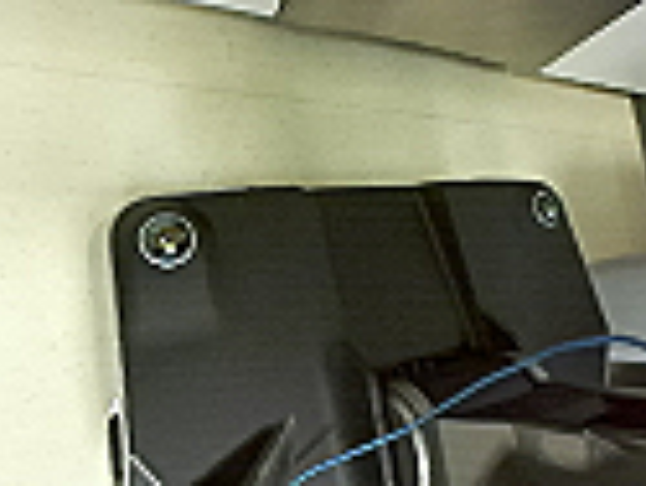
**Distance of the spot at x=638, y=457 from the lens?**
23.7cm.

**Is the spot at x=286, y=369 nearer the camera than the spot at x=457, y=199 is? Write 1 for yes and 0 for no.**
1

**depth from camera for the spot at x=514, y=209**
66.7cm.

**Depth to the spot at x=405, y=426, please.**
42.2cm.

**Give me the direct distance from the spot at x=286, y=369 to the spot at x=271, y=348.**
2.6cm.

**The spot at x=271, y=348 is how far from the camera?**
48.7cm.

